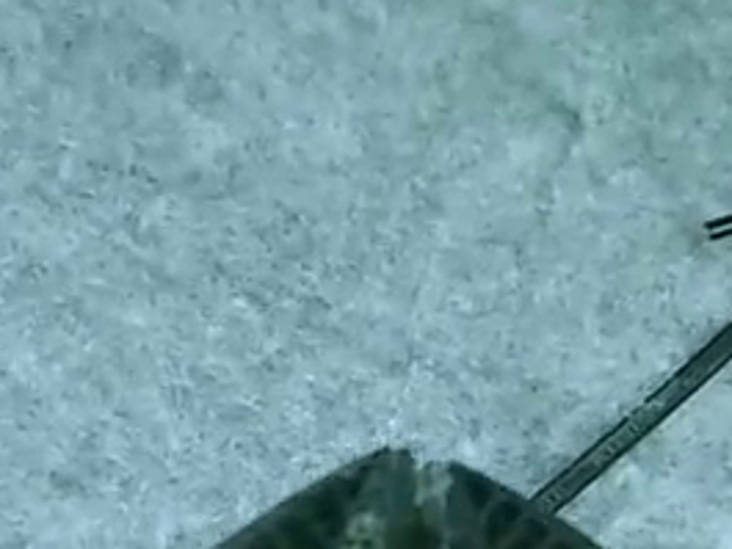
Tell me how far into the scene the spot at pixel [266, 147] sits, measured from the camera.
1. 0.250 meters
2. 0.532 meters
1. 0.250 meters
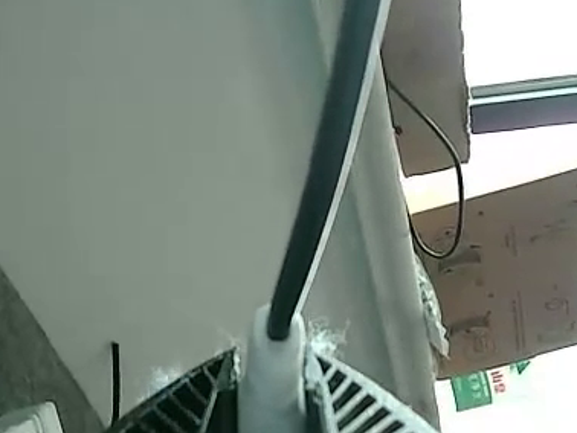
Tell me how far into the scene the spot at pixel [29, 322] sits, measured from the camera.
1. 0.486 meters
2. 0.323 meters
1. 0.486 meters
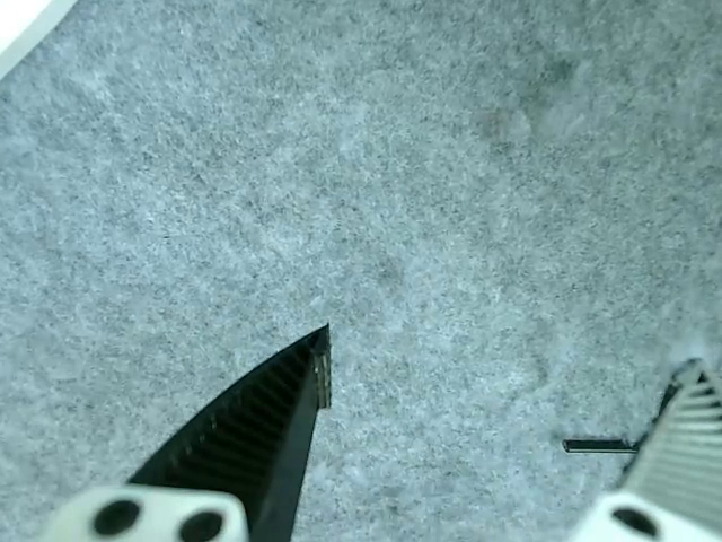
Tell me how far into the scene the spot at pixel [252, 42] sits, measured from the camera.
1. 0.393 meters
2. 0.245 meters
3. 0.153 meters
3. 0.153 meters
